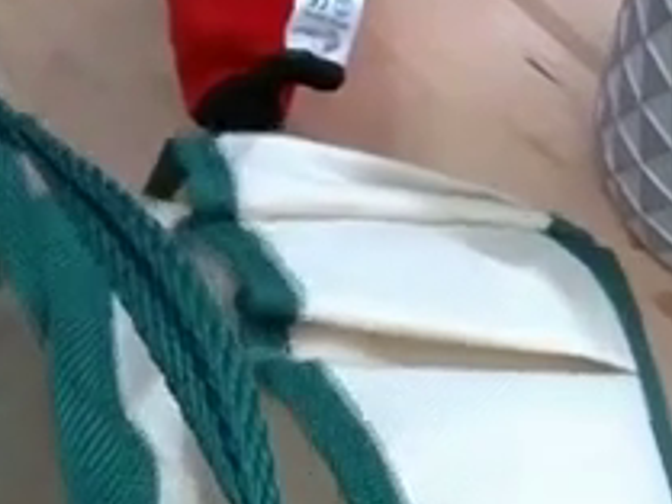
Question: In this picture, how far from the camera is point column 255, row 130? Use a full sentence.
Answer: The picture puts point column 255, row 130 at a depth of 36.0 cm.

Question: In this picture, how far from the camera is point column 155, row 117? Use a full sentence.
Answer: The picture puts point column 155, row 117 at a depth of 38.4 cm.

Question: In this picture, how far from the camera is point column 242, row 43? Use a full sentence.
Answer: The picture puts point column 242, row 43 at a depth of 33.6 cm.

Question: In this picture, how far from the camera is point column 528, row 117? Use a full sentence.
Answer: The picture puts point column 528, row 117 at a depth of 37.8 cm.

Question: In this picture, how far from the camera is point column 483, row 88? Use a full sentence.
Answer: The picture puts point column 483, row 88 at a depth of 38.5 cm.

